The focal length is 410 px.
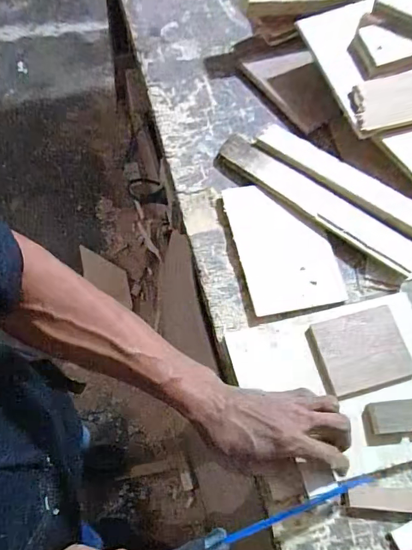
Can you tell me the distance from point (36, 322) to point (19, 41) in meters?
2.04

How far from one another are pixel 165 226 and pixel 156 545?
0.94 m

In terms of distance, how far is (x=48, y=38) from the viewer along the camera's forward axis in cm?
195.1

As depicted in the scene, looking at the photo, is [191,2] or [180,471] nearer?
[191,2]

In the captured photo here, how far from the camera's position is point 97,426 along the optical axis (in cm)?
117.2

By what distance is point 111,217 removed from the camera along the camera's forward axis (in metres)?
1.52

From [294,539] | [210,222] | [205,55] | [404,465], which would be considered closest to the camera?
[294,539]

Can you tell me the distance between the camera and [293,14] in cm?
60.2

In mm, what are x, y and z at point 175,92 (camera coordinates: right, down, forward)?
(-44, -235, 606)

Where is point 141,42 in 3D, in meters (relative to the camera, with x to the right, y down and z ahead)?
(-0.095, -0.314, 0.642)

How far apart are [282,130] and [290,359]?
0.29 metres

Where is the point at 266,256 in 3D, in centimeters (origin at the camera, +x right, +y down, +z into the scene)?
(6.8, -1.5, 49.2)

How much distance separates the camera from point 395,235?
51.4cm

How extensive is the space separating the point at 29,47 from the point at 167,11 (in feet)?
5.10

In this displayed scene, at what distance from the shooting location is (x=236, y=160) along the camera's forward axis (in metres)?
0.55

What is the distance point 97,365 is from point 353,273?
0.33m

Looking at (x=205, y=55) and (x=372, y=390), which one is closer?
(x=372, y=390)

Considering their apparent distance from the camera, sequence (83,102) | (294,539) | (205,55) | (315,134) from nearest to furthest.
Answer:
1. (294,539)
2. (315,134)
3. (205,55)
4. (83,102)

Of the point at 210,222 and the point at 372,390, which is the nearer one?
the point at 372,390

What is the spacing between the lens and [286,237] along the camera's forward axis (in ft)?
1.67

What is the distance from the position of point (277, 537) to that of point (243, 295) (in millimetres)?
259

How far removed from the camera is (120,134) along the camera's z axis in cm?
171.7

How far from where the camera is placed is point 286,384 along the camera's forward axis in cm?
41.5
